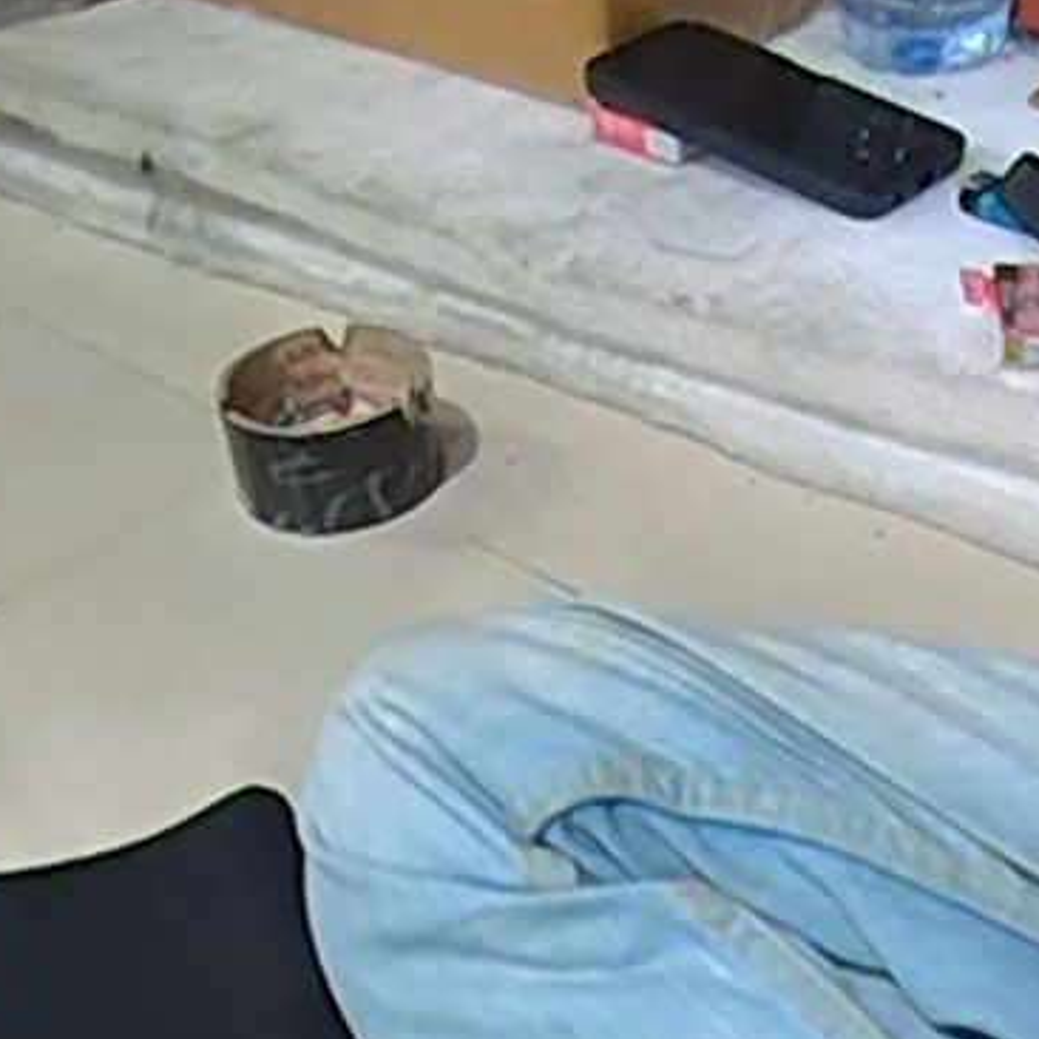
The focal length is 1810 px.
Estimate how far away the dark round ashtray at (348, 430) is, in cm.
72.5
